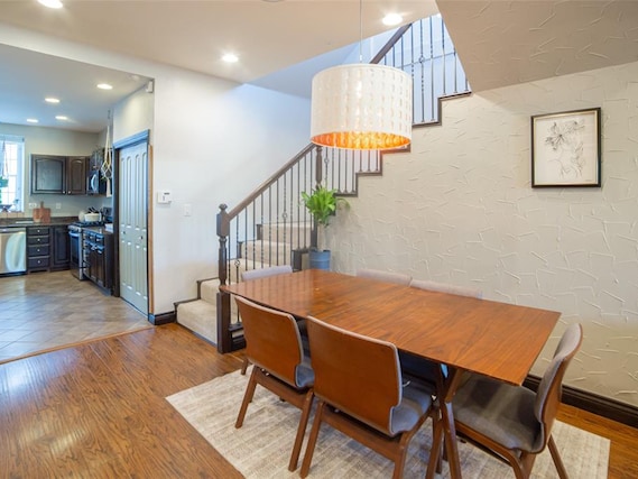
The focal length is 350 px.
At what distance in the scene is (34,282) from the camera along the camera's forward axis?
18.9 feet

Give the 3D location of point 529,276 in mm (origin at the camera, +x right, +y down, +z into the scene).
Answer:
(1593, 280, 2682)

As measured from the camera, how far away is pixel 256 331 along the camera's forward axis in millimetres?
1906

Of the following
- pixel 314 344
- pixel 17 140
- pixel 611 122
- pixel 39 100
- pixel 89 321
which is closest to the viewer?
pixel 314 344

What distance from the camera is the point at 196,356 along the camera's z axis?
3.16 m

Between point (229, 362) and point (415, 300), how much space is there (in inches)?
70.5

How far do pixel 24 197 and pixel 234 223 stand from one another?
197 inches

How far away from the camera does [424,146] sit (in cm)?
320

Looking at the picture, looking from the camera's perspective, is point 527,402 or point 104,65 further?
point 104,65

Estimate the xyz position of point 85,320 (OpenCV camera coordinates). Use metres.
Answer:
(-2.68, 0.93, 4.00)

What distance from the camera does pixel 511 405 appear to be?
1.60m

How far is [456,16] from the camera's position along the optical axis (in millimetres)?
2240

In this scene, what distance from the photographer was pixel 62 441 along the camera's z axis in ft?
6.61

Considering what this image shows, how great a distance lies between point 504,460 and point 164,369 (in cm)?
252

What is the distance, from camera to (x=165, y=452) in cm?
194

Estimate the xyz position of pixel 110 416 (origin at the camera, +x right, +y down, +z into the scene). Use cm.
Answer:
(-135, 115, 226)

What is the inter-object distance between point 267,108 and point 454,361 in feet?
14.4

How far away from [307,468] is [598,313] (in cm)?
216

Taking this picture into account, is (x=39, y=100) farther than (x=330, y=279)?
Yes

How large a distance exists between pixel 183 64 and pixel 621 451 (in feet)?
15.7

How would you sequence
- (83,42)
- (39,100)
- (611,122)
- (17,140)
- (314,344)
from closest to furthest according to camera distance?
1. (314,344)
2. (611,122)
3. (83,42)
4. (39,100)
5. (17,140)

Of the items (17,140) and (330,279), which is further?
(17,140)

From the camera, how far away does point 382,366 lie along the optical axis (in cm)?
137
